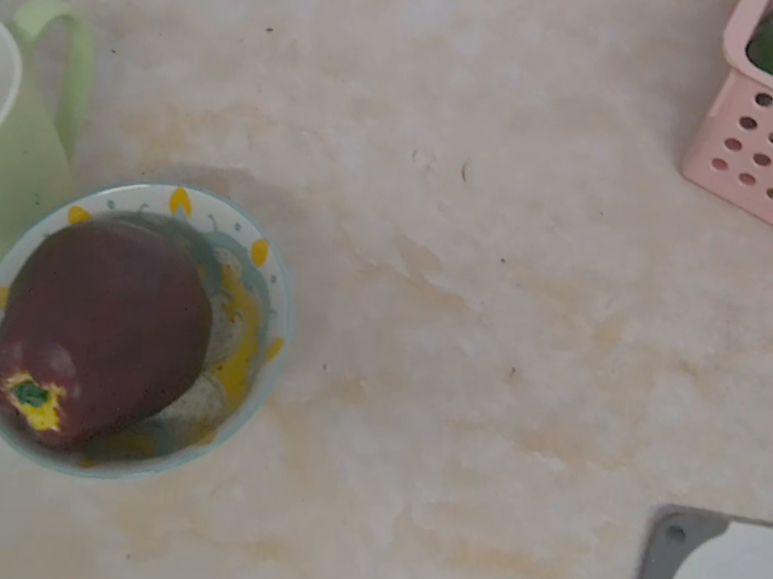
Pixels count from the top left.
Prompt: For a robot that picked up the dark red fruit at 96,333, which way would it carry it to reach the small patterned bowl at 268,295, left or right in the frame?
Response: right

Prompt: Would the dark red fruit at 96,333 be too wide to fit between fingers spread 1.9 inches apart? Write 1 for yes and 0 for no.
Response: 1

